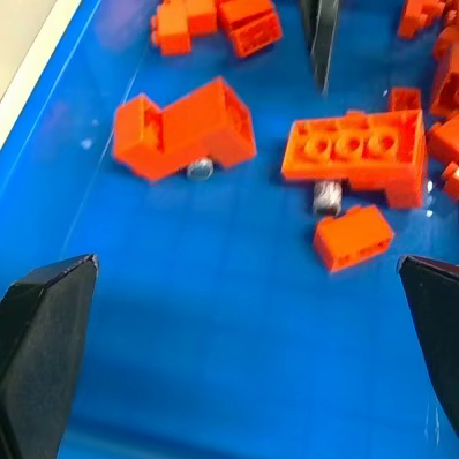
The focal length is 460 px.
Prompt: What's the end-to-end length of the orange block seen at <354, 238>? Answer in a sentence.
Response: The true length of the orange block seen at <354, 238>, not its pixel size, is 0.033 metres.

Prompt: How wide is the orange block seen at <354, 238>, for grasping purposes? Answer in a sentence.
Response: Side to side, the width of the orange block seen at <354, 238> is about 0.023 metres.

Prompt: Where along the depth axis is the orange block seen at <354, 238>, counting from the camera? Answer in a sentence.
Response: The orange block seen at <354, 238> appears at a camera distance of 0.198 metres.

